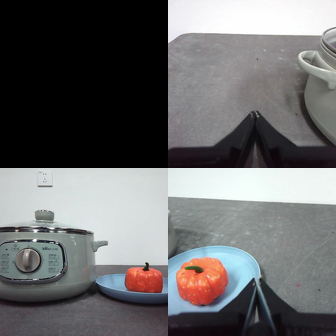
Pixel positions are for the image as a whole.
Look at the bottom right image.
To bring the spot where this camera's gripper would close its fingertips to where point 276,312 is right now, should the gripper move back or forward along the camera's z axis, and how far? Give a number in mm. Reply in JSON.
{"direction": "back", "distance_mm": 56}

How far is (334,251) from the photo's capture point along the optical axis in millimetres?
378

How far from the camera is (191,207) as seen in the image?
701 mm

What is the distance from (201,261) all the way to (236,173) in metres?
0.589

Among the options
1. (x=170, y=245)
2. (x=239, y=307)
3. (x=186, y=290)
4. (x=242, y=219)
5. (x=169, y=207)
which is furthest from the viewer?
(x=169, y=207)

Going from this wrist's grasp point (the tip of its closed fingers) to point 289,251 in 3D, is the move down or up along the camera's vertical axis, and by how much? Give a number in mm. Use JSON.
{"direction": "up", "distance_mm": 26}

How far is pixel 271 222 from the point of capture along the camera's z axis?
538mm

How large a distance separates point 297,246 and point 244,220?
0.231 meters

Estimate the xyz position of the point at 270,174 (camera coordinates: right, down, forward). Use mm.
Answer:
(79, -337, 688)

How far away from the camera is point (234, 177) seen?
73.4 cm

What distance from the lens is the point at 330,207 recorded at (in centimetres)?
65.2

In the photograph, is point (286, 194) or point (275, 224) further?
point (286, 194)

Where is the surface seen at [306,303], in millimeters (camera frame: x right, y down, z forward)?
(89, 85, 258)

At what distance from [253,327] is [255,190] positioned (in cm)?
73.7

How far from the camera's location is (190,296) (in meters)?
0.238

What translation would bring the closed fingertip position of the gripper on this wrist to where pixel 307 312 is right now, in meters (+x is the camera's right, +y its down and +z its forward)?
(0.082, 0.068, 0.111)

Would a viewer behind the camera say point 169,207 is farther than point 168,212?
Yes

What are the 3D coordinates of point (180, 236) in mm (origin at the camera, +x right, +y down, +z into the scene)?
(-210, -46, 473)

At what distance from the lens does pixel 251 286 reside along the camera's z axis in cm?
10.9

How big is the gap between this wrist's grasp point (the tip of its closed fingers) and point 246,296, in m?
0.039

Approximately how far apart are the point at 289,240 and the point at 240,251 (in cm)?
15.5

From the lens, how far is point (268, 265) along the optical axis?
13.52 inches

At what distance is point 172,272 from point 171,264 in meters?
0.018

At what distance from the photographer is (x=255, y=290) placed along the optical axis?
0.349 feet

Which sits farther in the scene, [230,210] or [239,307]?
[230,210]

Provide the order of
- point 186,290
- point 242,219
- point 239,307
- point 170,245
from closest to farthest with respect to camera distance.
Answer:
point 239,307 → point 186,290 → point 170,245 → point 242,219

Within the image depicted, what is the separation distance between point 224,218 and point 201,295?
39.6cm
